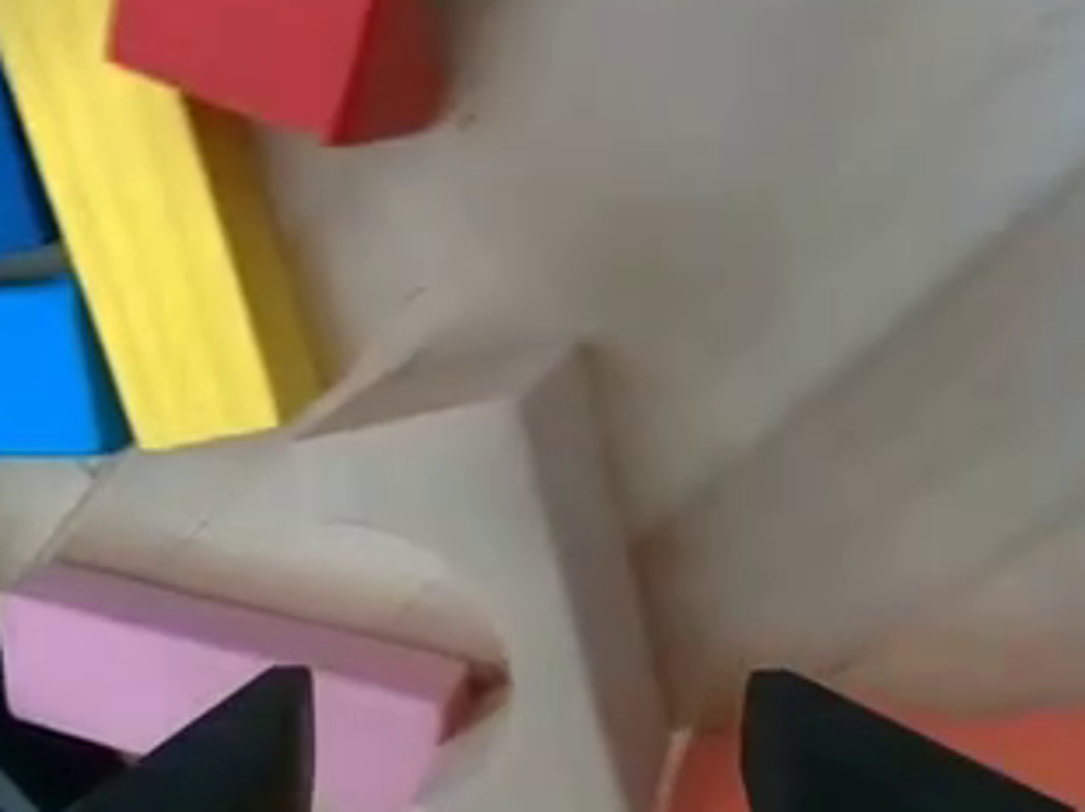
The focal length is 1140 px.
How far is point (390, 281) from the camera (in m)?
0.153
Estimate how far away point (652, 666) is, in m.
0.157
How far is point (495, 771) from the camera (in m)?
0.145
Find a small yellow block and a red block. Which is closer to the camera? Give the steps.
Small yellow block: pixel (152, 173), depth: about 14.2 cm
Red block: pixel (274, 19), depth: about 11.6 cm
Depths: 11.6 < 14.2
Closer: red block
